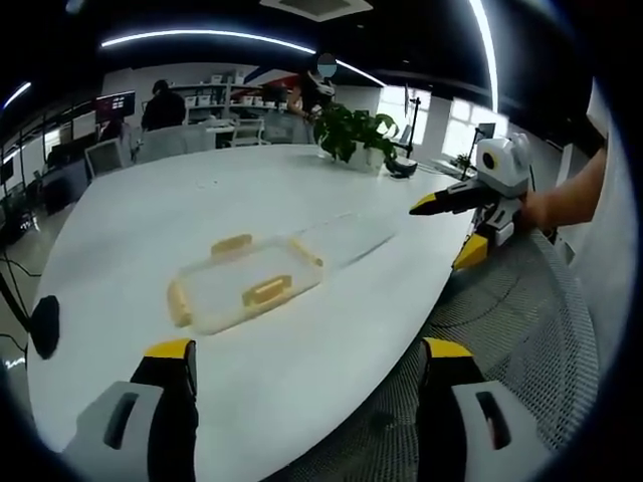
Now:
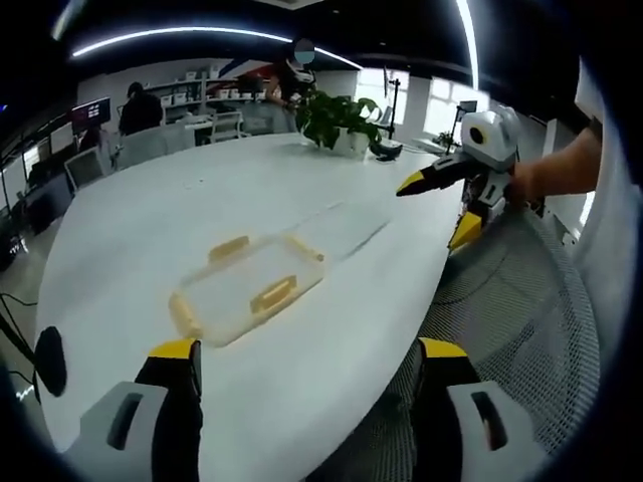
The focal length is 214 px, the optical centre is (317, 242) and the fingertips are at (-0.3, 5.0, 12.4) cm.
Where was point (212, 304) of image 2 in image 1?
[208, 294]
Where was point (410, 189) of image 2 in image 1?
[422, 209]
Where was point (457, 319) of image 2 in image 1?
[452, 339]
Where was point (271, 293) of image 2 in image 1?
[264, 289]
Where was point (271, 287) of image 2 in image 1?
[264, 283]
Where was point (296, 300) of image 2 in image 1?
[292, 300]
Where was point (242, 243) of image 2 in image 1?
[244, 241]
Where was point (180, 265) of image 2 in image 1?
[182, 257]
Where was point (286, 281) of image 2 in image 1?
[280, 280]
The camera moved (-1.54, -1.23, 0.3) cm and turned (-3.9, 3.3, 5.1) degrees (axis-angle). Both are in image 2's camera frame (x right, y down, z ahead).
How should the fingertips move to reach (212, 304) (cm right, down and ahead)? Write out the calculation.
Same point in image 1: (208, 294)
Lens distortion: large, but it mostly cancels out here
Corrected for the turn = (208, 294) rotated by (3.9, -3.3, -5.1) degrees = (198, 290)
Disparity in x = 198 - 212 = -14 px
Pixels from centre = 198 - 317 = -119 px
Depth = (focal length * move right - pixels from centre * move ahead) / disparity = (214 * (-1.54) - (-119) * 0.3) / (-14) = (-329.56 - (-35.7)) / (-14) = -293.86 / (-14) = 21.0 cm
Right of the camera ~ -11.7 cm
Down from the camera ~ 6.9 cm
Offset = (right, down, depth) - fingertips = (-11.7, 6.9, 21.0) - (-0.3, 5.0, 12.4) = (-11.4, 1.9, 8.6) cm
Between the fingers? no
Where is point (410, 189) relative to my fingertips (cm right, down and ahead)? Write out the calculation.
Same point in image 1: (422, 209)
Lens distortion: small
Corrected for the turn = (422, 209) rotated by (3.9, -3.3, -5.1) degrees = (405, 186)
Disparity in x = 405 - 410 = -5 px, too small to triangulate
Depth by eye ~ 26.4 cm
Right of the camera ~ 12.6 cm
Down from the camera ~ -7.3 cm
Offset = (right, down, depth) - fingertips = (12.6, -7.3, 26.4) - (-0.3, 5.0, 12.4) = (12.9, -12.3, 14.0) cm
Between the fingers? no
